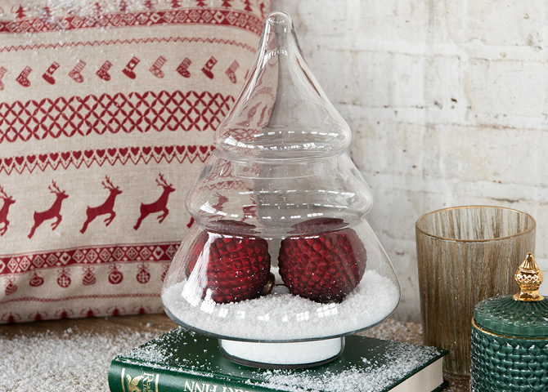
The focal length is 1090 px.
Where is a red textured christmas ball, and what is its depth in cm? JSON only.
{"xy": [322, 260], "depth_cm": 90.5}
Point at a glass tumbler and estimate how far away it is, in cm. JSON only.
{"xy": [466, 269], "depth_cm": 98.3}
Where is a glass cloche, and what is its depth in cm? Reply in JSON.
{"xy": [280, 224], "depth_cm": 91.7}
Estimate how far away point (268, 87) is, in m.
0.947
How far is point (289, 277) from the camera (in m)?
0.921
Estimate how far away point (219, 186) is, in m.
0.952
